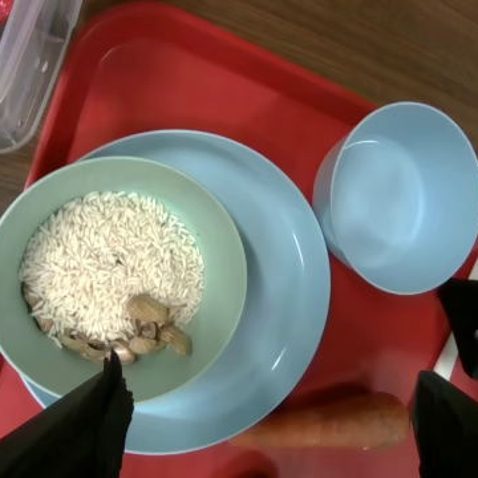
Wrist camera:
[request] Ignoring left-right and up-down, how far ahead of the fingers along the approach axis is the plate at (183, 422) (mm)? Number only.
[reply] 115
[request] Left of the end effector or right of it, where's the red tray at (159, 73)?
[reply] left
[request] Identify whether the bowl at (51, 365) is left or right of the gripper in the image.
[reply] left
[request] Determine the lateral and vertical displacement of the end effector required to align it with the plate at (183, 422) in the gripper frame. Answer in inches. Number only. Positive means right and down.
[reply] [-2.1, 5.6]
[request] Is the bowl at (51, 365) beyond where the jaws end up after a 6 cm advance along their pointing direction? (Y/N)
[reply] Y
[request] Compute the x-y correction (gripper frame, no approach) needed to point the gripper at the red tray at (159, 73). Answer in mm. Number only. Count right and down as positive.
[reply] [-65, -49]
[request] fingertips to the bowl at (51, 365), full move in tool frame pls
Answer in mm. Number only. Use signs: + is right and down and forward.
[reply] [-106, 73, 88]
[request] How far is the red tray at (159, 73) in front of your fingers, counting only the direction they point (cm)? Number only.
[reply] 19.7
